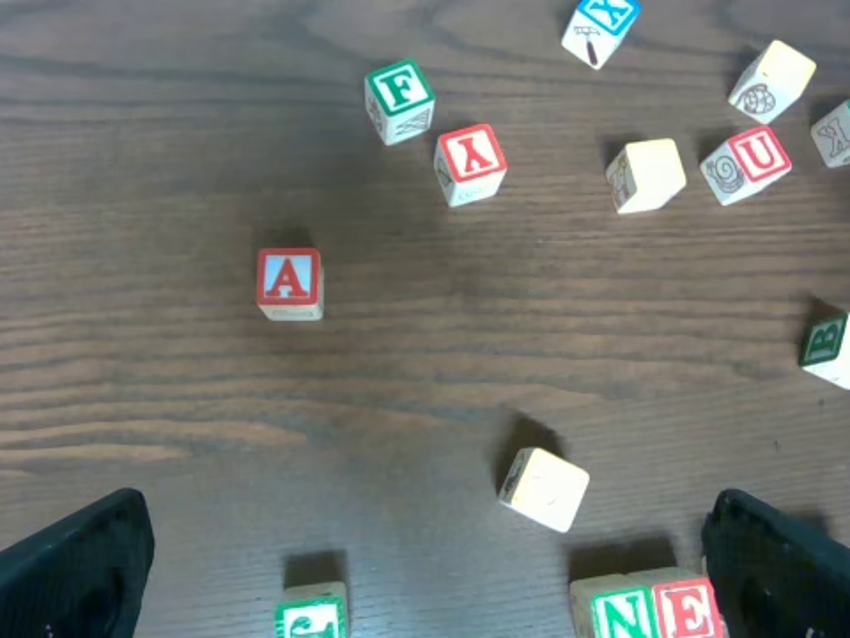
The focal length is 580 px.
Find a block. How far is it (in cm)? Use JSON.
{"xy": [776, 78], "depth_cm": 34.1}
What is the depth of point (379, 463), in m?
0.298
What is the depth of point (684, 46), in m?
0.377
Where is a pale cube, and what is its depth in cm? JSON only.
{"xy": [645, 176], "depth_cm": 31.6}
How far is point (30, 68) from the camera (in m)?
0.334
